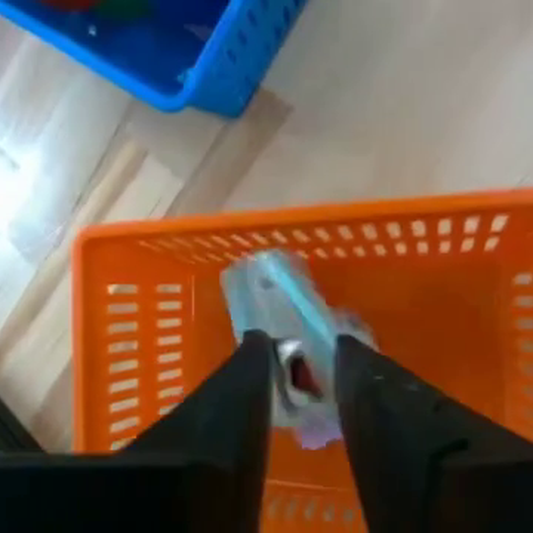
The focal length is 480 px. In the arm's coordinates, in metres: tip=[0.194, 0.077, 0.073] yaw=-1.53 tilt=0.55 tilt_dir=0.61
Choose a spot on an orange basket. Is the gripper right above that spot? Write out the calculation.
Orange basket: at (344, 236)
Going straight down, the gripper lands at: (315, 351)
Error right in the picture ≈ 0.004 m
Error up in the picture ≈ 0.033 m
Picture right, in the arm's axes = (cos(yaw), sin(yaw)) = (cos(-1.53), sin(-1.53)) = (0.041, -0.999)
Picture up, in the arm's axes = (-sin(yaw), cos(yaw)) = (0.999, 0.041)
Move = error right · picture right + error up · picture up = 0.004 · (0.041, -0.999) + 0.033 · (0.999, 0.041) = (0.033, -0.003) m
New position = tip + move = (0.194, 0.077) + (0.033, -0.003) = (0.227, 0.074) m
Distance to move = √(0.033² + (-0.003)²) = 0.033 m
Lined up (within 0.02 m)? 0.033 ≥ 0.02, so no
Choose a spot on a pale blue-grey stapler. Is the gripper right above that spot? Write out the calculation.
Pale blue-grey stapler: at (277, 296)
Going straight down, the gripper lands at: (315, 351)
Error right in the picture ≈ -0.012 m
Error up in the picture ≈ 0.015 m
Picture right, in the arm's axes = (cos(yaw), sin(yaw)) = (cos(-1.53), sin(-1.53)) = (0.041, -0.999)
Picture up, in the arm's axes = (-sin(yaw), cos(yaw)) = (0.999, 0.041)
Move = error right · picture right + error up · picture up = -0.012 · (0.041, -0.999) + 0.015 · (0.999, 0.041) = (0.014, 0.013) m
New position = tip + move = (0.194, 0.077) + (0.014, 0.013) = (0.208, 0.090) m
Distance to move = √(0.014² + 0.013²) = 0.019 m
Lined up (within 0.02 m)? 0.019 < 0.02, so yes
